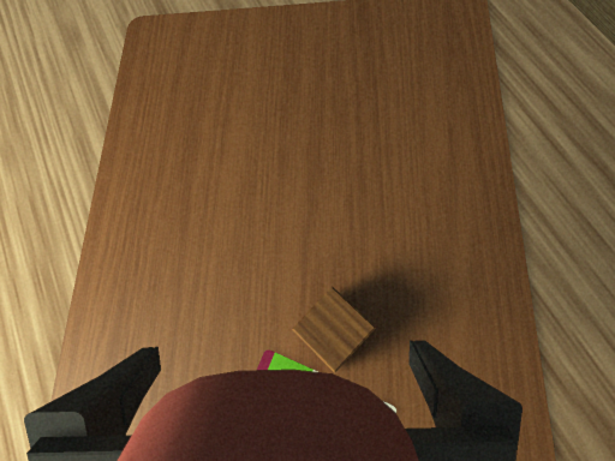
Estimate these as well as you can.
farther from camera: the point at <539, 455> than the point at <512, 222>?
no

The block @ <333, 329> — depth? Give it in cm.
20.9 cm

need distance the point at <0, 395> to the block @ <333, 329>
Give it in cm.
22.8 cm

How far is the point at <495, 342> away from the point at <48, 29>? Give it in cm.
44.4 cm

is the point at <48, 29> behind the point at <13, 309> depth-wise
yes

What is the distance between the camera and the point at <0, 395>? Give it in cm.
25.3 cm

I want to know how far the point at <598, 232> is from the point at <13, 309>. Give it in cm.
39.6 cm

